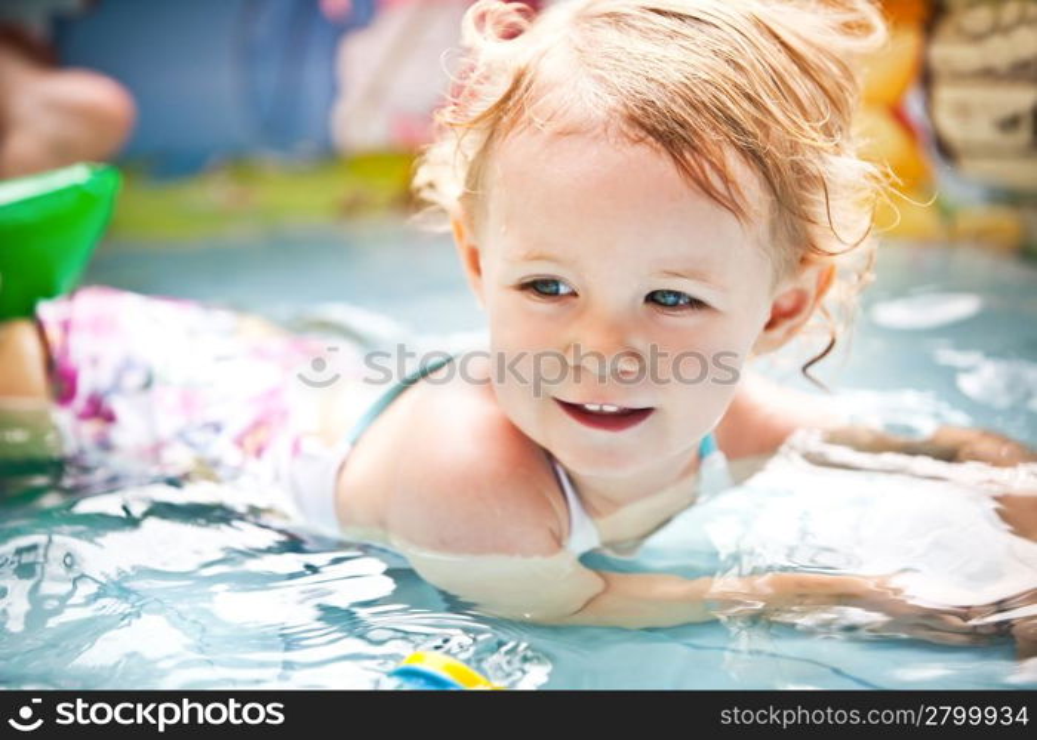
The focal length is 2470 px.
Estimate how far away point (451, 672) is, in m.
0.86
